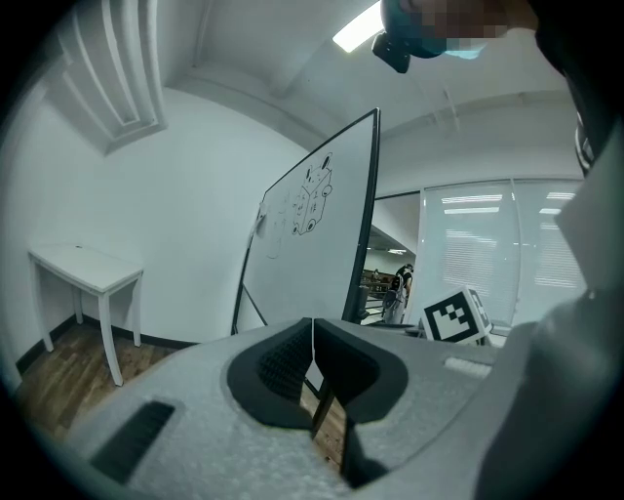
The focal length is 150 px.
Let me know the depth of the point at [187, 282]. Tell me briefly.
=> 1072 millimetres or so.
I'd like the distance from the camera to the point at [393, 160]. Tell me briefly.
=> Estimated at 2134 millimetres.
Which one is more distant from the lens: the point at [337, 264] or the point at [251, 321]? Tell me briefly.
=> The point at [251, 321], I'd say.
what is distance of the point at [211, 219] to the camera
Answer in a sentence.
=> It's about 1169 millimetres away.
The point at [419, 194] closer than the point at [207, 297]? Answer yes or no.
=> no
From the point at [207, 297], how far is the point at [393, 160]? Tell me briefly.
=> Just about 3232 millimetres.
